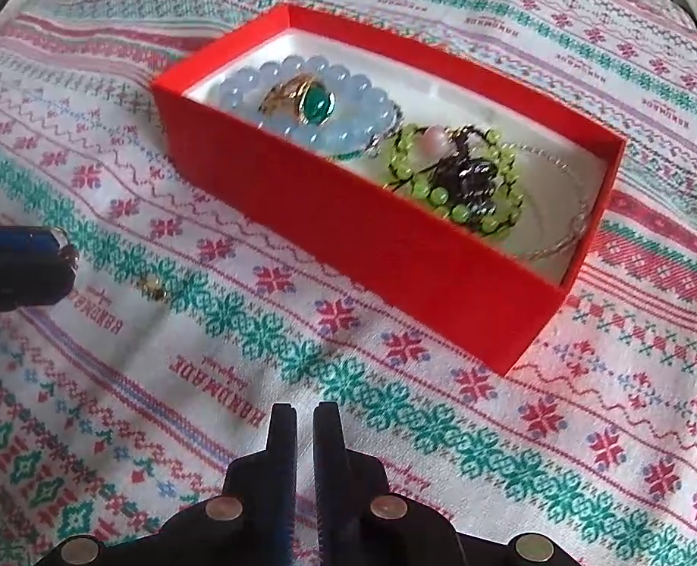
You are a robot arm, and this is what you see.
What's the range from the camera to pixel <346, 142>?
Around 6.8 inches.

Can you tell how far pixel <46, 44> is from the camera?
Approximately 11.1 inches.

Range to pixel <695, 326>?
Estimated at 6.7 inches.

